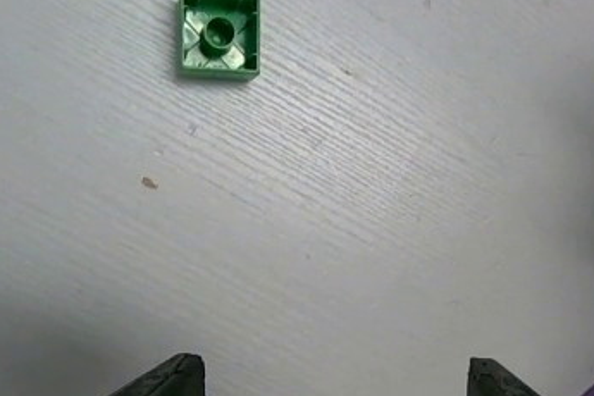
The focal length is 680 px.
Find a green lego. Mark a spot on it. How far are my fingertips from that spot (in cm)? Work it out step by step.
Where the fingertips would meet: pixel (333, 372), depth ≈ 14.9 cm
Green lego: pixel (219, 21), depth ≈ 27.2 cm
Ahead = object depth - fingertip depth = 27.2 - 14.9 = 12.3 cm
Right of the fingertips ≈ -5.0 cm
Down from the fingertips ≈ -12.8 cm
Distance = √(ahead² + right² + down²) = √(12.3² + (-5.0)² + (-12.8)²) = 18.4 cm
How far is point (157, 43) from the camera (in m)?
0.28
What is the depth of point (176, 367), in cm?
13.6
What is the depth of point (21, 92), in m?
0.27
